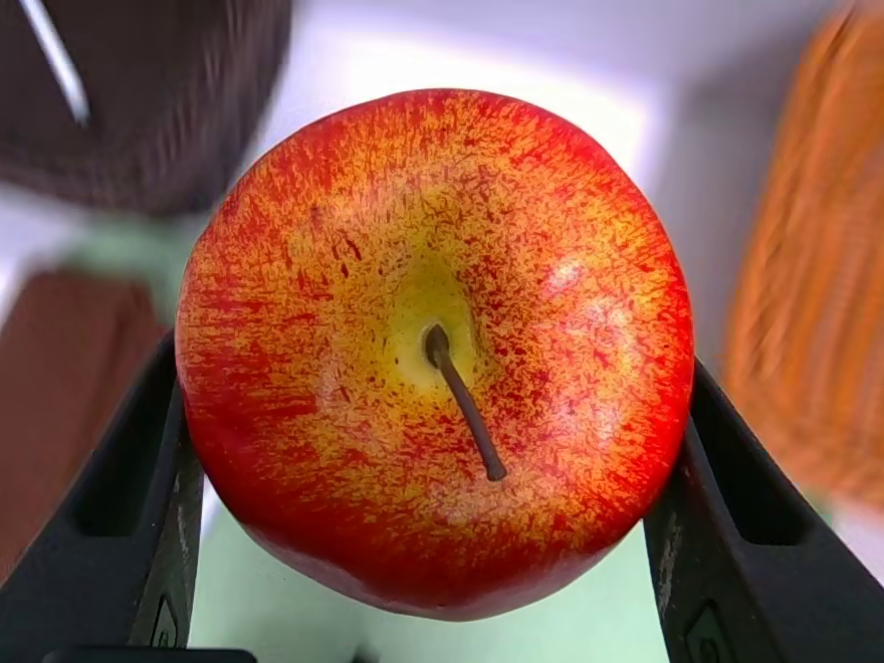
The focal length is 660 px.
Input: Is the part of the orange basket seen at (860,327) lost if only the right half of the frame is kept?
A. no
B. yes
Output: A.
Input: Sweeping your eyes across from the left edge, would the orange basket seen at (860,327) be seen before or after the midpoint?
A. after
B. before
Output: A.
